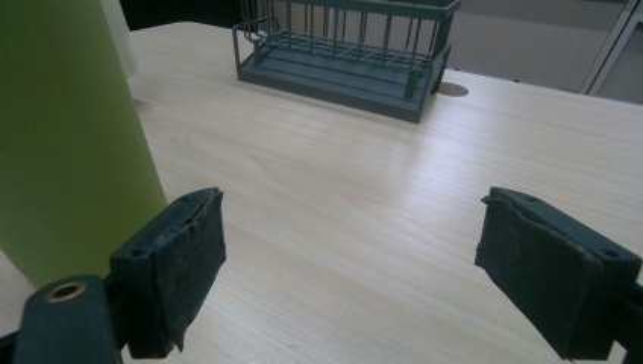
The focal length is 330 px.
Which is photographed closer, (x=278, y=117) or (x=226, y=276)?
(x=226, y=276)

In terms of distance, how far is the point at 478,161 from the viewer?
278 mm

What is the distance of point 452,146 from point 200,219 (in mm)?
268

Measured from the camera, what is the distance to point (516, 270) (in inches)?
3.26

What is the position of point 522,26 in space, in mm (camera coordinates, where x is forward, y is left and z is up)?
(1304, -808, 626)

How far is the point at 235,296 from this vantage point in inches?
6.57

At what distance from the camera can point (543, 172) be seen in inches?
10.58

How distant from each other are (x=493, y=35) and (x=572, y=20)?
0.263 m

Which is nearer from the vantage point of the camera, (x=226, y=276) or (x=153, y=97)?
(x=226, y=276)

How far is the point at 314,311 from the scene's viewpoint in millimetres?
163

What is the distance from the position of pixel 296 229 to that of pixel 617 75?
1622 mm

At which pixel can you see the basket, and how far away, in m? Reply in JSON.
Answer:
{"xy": [346, 52], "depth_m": 0.390}

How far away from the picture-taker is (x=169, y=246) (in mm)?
65

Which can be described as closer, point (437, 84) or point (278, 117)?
point (278, 117)

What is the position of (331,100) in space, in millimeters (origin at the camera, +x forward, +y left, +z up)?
(362, -12, 90)

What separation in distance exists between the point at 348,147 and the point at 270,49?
0.207 m

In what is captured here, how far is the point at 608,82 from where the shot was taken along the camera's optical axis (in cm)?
127.8

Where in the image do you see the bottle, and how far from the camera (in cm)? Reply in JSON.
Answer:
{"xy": [67, 137], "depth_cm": 11.9}

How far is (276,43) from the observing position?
41.5cm
